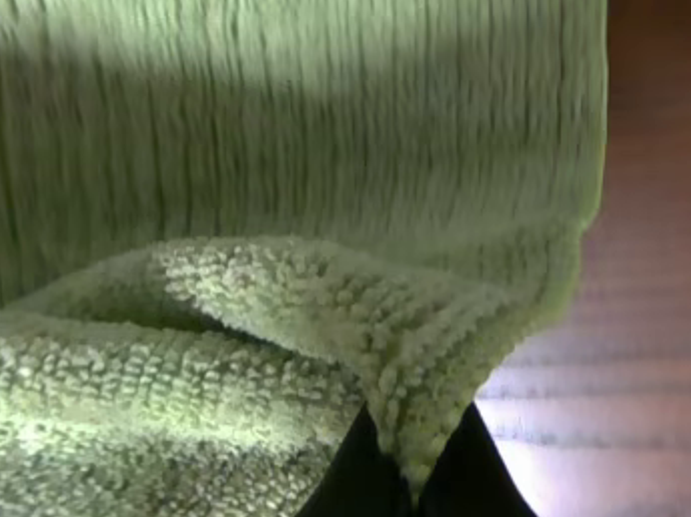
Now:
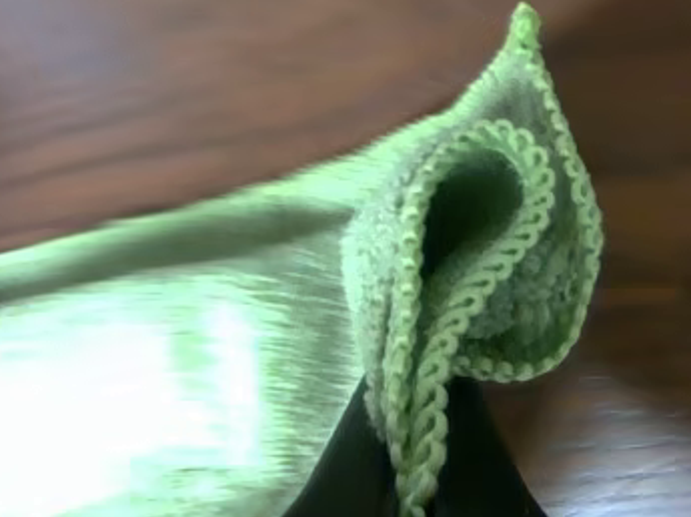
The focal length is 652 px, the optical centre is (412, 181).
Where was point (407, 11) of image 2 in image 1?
out of view
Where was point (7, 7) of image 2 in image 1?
out of view
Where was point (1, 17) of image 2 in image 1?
out of view
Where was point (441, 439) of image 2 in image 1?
on the gripper
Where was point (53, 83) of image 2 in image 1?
out of view
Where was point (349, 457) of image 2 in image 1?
on the gripper
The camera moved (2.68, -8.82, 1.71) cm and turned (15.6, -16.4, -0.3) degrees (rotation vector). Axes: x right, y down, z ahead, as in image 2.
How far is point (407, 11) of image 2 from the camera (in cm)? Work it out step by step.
Match in image 1: out of view, so can't triangulate
Estimated depth ≈ 15.3 cm
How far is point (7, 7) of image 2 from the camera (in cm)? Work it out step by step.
Match in image 1: out of view, so can't triangulate
Estimated depth ≈ 22.5 cm
